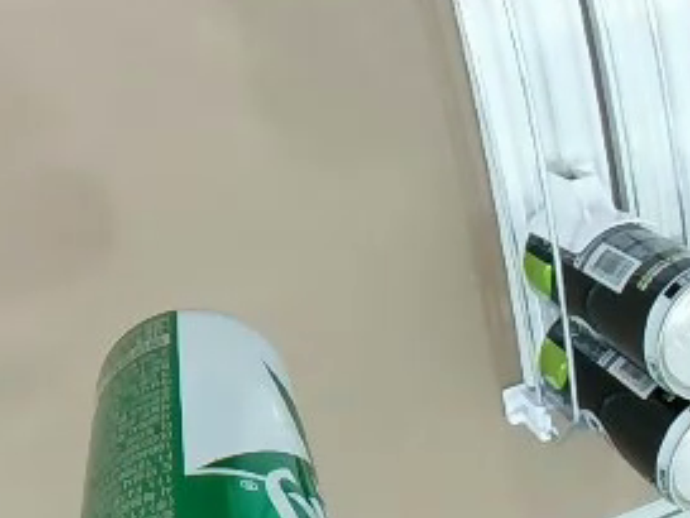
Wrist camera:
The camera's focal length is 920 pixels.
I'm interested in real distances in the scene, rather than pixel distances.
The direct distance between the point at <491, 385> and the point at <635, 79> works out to eighteen centimetres.
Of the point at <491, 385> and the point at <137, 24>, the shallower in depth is the point at <137, 24>.
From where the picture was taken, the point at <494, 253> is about forty-eight centimetres away.
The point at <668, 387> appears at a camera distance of thirty-five centimetres.
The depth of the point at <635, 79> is forty-seven centimetres.
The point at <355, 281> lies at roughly forty-seven centimetres from the camera.
